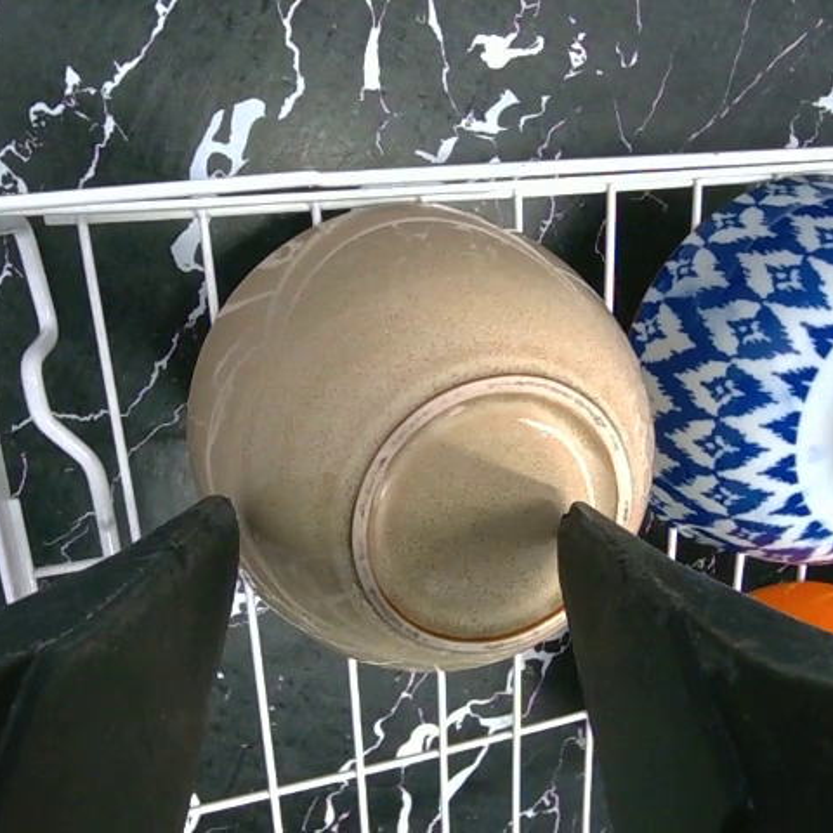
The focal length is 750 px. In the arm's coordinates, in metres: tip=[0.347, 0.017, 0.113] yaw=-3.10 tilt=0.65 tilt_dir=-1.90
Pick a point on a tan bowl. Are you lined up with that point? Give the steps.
Tan bowl: at (422, 406)
Spot straight below the gripper: (394, 512)
Gap right in the picture: about 0.002 m
Gap up in the picture: about 0.025 m
Picture right, in the arm's axes = (cos(yaw), sin(yaw)) = (cos(-3.10), sin(-3.10)) = (-0.999, -0.042)
Picture up, in the arm's axes = (-sin(yaw), cos(yaw)) = (0.042, -0.999)
Move = gap right * picture right + gap up * picture up = 0.002 * (-0.999, -0.042) + 0.025 * (0.042, -0.999) = (-0.001, -0.025) m
New position = tip + move = (0.347, 0.017) + (-0.001, -0.025) = (0.346, -0.008) m
Distance to move = sqrt((-0.001)^2 + (-0.025)^2) = 0.025 m
Lined up (within 0.02 m)? 0.025 >= 0.02, so no
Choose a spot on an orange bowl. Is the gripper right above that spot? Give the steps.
Orange bowl: at (816, 603)
Spot straight below the gripper: (394, 512)
Gap right in the picture: about 0.157 m
Gap up in the picture: about -0.066 m
Picture right, in the arm's axes = (cos(yaw), sin(yaw)) = (cos(-3.10), sin(-3.10)) = (-0.999, -0.042)
Picture up, in the arm's axes = (-sin(yaw), cos(yaw)) = (0.042, -0.999)
Move = gap right * picture right + gap up * picture up = 0.157 * (-0.999, -0.042) + (-0.066) * (0.042, -0.999) = (-0.160, 0.059) m
New position = tip + move = (0.347, 0.017) + (-0.160, 0.059) = (0.187, 0.076) m
Distance to move = sqrt((-0.160)^2 + 0.059^2) = 0.171 m
Lined up (within 0.02 m)? 0.171 >= 0.02, so no
